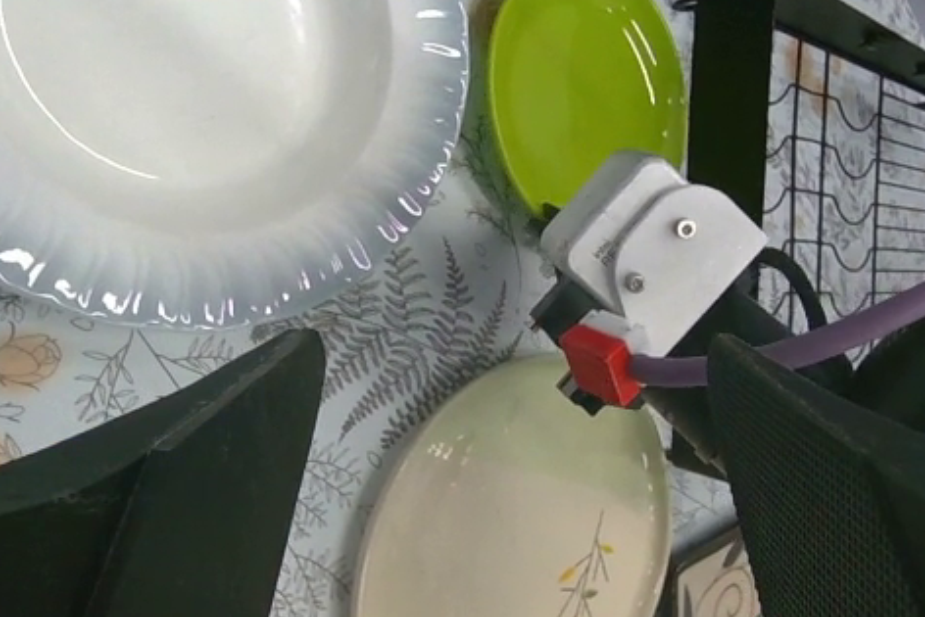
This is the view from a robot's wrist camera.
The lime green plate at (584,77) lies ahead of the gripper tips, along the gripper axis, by 255 mm.
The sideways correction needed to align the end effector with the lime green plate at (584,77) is 37 mm to the right.
